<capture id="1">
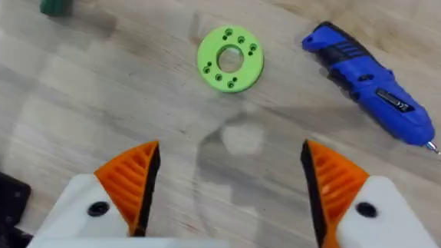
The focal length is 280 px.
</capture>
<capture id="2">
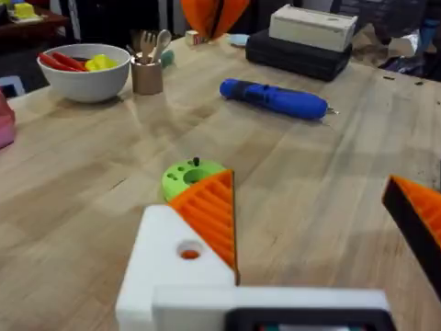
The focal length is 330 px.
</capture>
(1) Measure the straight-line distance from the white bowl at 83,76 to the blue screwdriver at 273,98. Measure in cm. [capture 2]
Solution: approximately 32.2 cm
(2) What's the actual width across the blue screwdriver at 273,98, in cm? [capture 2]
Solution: approximately 4.7 cm
